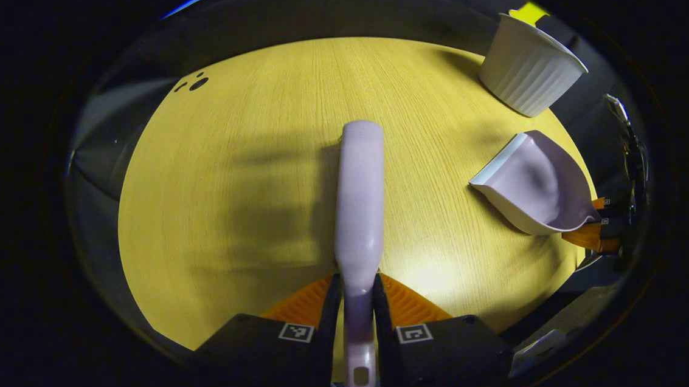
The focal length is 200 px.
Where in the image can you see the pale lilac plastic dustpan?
[534, 186]

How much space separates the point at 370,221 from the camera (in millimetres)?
109

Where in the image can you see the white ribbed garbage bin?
(528,71)

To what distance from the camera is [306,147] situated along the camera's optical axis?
20.5 centimetres

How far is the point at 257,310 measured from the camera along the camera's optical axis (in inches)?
5.95

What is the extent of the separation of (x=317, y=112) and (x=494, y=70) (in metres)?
0.32

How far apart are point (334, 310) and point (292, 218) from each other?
0.11m

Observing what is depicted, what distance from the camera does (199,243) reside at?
0.17 meters

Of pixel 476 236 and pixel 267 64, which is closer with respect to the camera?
pixel 476 236

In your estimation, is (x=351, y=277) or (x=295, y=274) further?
(x=295, y=274)

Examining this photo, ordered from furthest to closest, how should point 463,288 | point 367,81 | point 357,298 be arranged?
point 367,81
point 463,288
point 357,298

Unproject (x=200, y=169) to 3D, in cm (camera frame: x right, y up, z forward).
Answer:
(-18.3, 3.4, 19.7)

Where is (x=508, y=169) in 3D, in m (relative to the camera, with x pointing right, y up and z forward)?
(0.218, 0.035, 0.191)

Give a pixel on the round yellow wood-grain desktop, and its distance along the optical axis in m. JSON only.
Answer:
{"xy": [239, 211], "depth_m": 0.181}

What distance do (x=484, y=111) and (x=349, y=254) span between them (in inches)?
12.85

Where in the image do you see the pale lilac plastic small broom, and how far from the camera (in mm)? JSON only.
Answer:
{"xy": [359, 211], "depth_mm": 111}

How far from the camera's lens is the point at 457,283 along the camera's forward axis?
158 millimetres

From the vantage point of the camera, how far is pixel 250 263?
166mm

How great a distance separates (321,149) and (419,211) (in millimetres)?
126

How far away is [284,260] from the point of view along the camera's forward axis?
167 mm

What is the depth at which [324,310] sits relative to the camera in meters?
0.08
